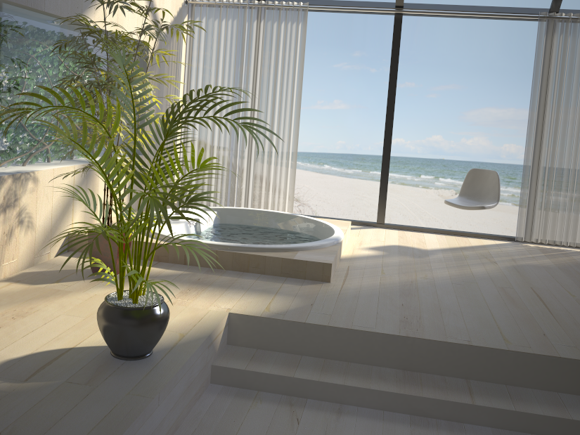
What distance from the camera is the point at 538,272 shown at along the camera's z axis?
4745mm

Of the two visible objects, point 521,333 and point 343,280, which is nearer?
point 521,333

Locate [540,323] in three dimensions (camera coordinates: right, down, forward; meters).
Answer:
(1.38, 0.58, 3.53)

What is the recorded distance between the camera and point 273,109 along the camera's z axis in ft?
19.6

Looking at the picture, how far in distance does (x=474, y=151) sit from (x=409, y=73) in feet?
8.41

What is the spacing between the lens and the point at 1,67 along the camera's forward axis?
339cm

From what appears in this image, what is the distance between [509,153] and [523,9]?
407 inches

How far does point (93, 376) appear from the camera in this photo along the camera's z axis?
244cm

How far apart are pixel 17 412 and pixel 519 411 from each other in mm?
2054

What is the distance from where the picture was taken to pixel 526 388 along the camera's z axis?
10.1 ft

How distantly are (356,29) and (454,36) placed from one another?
2.46 meters

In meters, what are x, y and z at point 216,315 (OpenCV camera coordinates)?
(-0.37, 0.50, 3.23)

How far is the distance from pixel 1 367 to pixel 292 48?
4207mm

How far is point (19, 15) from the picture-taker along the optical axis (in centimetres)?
348

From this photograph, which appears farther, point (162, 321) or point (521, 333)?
point (521, 333)

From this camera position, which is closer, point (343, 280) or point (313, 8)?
point (343, 280)

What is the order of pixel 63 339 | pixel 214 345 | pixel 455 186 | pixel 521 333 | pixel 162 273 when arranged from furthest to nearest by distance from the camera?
1. pixel 455 186
2. pixel 162 273
3. pixel 521 333
4. pixel 214 345
5. pixel 63 339

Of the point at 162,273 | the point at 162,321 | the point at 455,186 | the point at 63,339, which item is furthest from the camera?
the point at 455,186

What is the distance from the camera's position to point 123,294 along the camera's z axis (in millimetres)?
2707

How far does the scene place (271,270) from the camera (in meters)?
4.07

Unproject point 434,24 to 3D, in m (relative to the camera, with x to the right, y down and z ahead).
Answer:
(3.64, -4.85, 15.40)

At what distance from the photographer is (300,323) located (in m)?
3.23

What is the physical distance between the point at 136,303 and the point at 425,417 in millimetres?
1397
